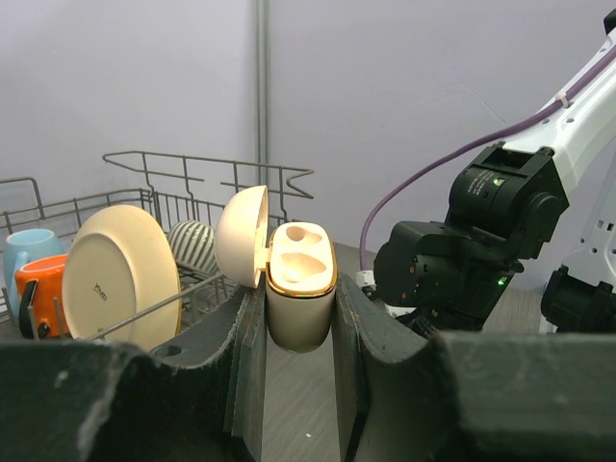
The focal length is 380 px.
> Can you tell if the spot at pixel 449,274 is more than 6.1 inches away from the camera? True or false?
True
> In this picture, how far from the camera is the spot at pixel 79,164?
Approximately 26.6 inches.
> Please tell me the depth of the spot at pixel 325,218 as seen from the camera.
It's about 38.4 inches away.
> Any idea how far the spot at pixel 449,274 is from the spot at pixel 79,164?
I'd say 26.2 inches.
